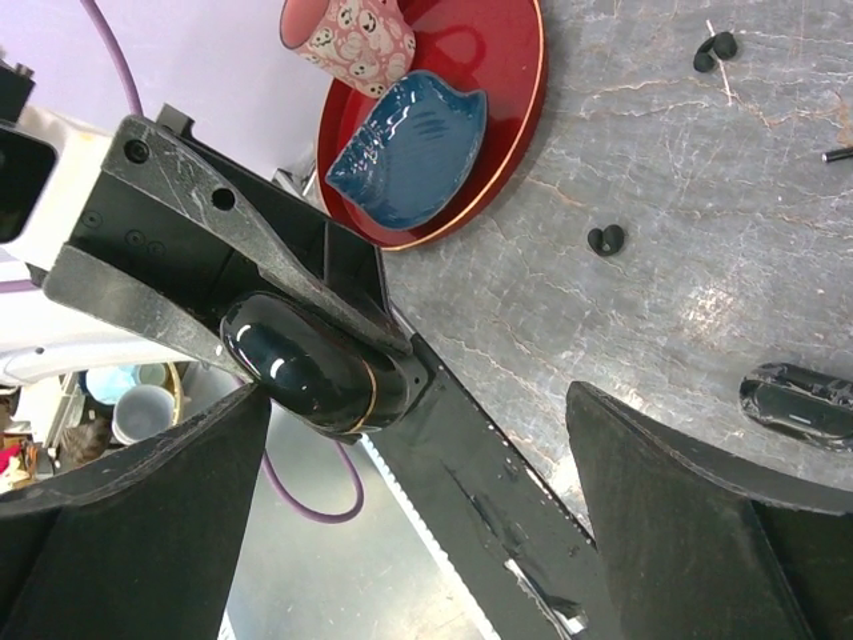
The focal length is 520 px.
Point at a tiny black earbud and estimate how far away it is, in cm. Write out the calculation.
Location: (608, 240)
Endpoints: (590, 245), (624, 237)
Apparent size = √((624 - 590)² + (245 - 237)²) = 35 px
Physical size ≈ 2.4 cm
Depth = focal length × physical size / apparent size = 520 × 2.4 / 35 = 35.7 cm
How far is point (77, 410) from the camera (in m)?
1.196
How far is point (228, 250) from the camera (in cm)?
20.1
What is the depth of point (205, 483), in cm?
10.5
